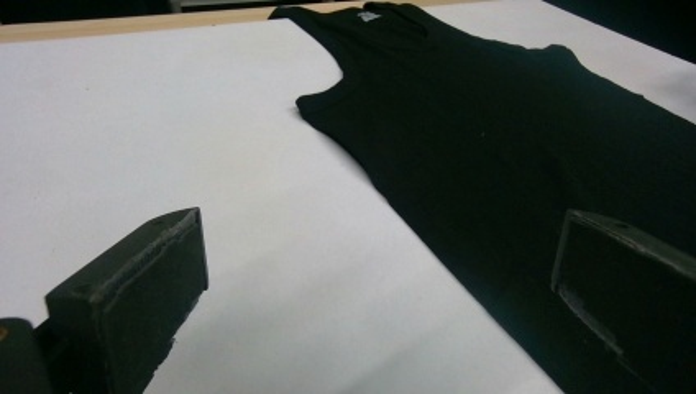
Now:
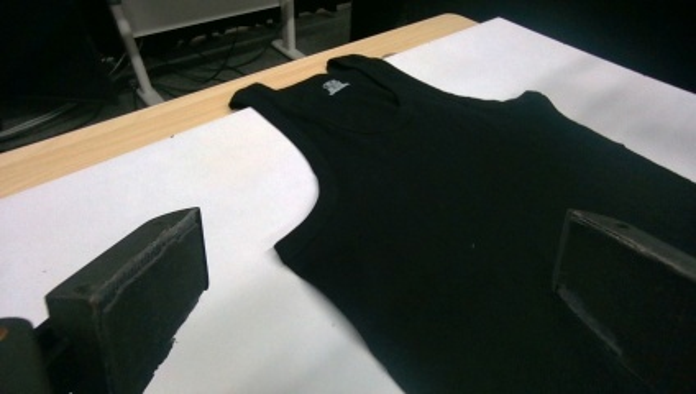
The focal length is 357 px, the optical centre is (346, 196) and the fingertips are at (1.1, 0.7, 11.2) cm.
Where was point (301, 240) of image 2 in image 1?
[322, 101]
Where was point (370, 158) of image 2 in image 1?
[394, 64]
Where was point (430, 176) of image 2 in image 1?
[449, 85]
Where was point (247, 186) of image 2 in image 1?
[276, 65]
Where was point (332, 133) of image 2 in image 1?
[361, 44]
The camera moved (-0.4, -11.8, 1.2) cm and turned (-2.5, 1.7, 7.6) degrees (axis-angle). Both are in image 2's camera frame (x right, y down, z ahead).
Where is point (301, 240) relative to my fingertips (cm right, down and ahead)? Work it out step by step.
In image 1: (322, 101)
Lens distortion: small
With the camera's turn undone = (322, 101) rotated by (2.5, -1.7, -7.6) degrees = (297, 89)
Shift in y = 89 - 240 = -151 px
Pixels from centre = 89 - 196 = -107 px
Depth = (focal length * move down - pixels from centre * move ahead) / shift = (357 * (-11.8) - (-107) * 1.2) / (-151) = (-4212.6 - (-128.4)) / (-151) = -4084.2 / (-151) = 27.0 cm
Right of the camera = (x - centre x) * depth / focal length = (301 - 346) * 27.0 / 357 = -3.4 cm
Down from the camera = (y - centre y) * depth / focal length = (240 - 196) * 27.0 / 357 = 3.3 cm
From the fingertips = (right, down, depth) - fingertips = (-3.4, 3.3, 27.0) - (1.1, 0.7, 11.2) = (-4.5, 2.6, 15.8) cm
Would the fingertips close on that exact spot? no
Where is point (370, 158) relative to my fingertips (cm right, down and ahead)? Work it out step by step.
In image 1: (394, 64)
Lens distortion: small
With the camera's turn undone = (394, 64) rotated by (2.5, -1.7, -7.6) degrees = (365, 42)
Shift in y = 42 - 158 = -116 px
Pixels from centre = 42 - 196 = -154 px
Depth = (focal length * move down - pixels from centre * move ahead) / shift = (357 * (-11.8) - (-154) * 1.2) / (-116) = (-4212.6 - (-184.8)) / (-116) = -4027.8 / (-116) = 34.7 cm
Right of the camera = (x - centre x) * depth / focal length = (370 - 346) * 34.7 / 357 = 2.3 cm
Down from the camera = (y - centre y) * depth / focal length = (158 - 196) * 34.7 / 357 = -3.7 cm
From the fingertips = (right, down, depth) - fingertips = (2.3, -3.7, 34.7) - (1.1, 0.7, 11.2) = (1.2, -4.4, 23.5) cm
Would the fingertips close on that exact spot? no
